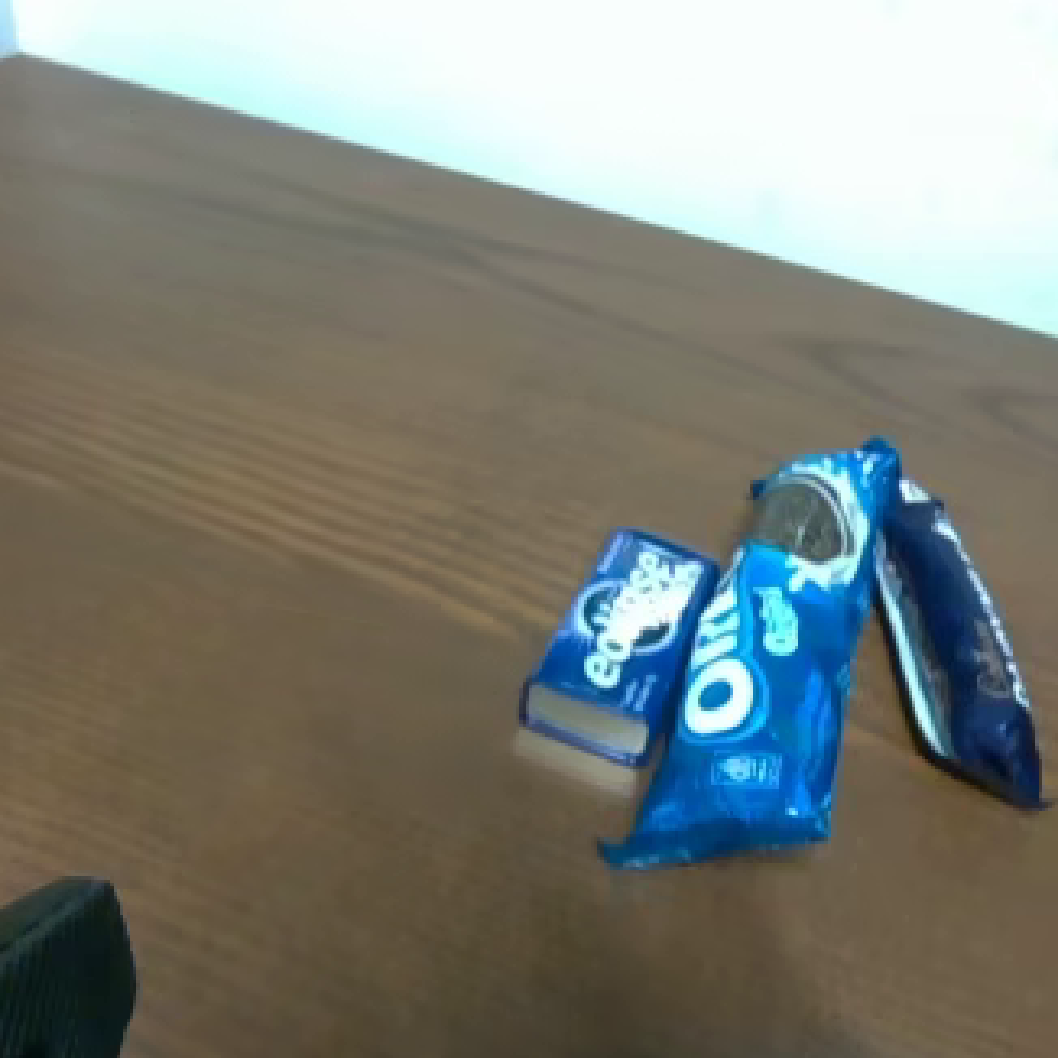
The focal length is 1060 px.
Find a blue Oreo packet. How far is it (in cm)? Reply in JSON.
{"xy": [744, 777], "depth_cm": 26.4}
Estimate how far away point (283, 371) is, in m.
0.43
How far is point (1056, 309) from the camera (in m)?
0.61
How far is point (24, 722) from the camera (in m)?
0.28
